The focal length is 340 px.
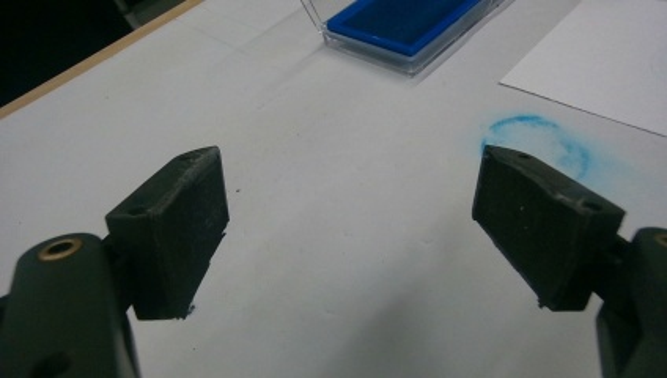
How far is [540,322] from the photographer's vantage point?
0.120 metres

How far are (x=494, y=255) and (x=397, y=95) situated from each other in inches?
4.54

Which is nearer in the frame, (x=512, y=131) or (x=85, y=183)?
(x=512, y=131)

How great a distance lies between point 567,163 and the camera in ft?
0.507

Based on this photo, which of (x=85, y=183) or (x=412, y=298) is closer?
(x=412, y=298)

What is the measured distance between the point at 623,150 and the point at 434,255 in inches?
3.87

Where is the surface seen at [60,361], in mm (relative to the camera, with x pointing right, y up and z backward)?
(-37, -24, -46)

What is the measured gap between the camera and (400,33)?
0.741ft

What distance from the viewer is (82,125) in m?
0.285

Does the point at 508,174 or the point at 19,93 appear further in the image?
the point at 19,93

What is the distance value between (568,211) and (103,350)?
3.38 inches

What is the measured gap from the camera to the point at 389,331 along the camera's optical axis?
0.130 m

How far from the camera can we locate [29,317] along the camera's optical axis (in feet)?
0.172

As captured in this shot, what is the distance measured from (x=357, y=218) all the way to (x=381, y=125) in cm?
6.3

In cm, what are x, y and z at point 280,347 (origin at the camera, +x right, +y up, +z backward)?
(-2.1, -6.3, -13.6)

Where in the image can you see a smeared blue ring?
(543, 145)

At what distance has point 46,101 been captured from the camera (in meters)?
0.330

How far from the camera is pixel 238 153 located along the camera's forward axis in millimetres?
213
